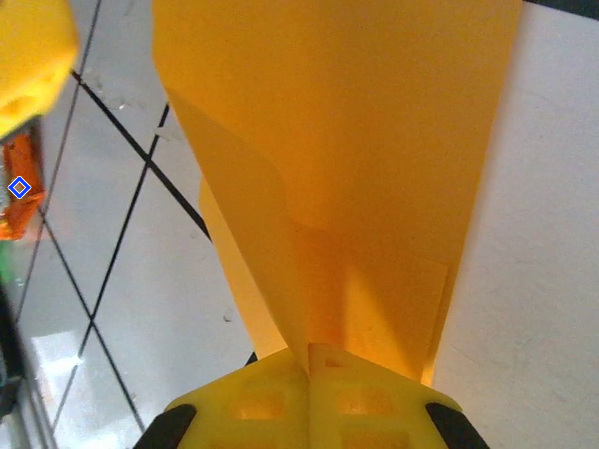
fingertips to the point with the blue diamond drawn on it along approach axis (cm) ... 16
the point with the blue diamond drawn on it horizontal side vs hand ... left
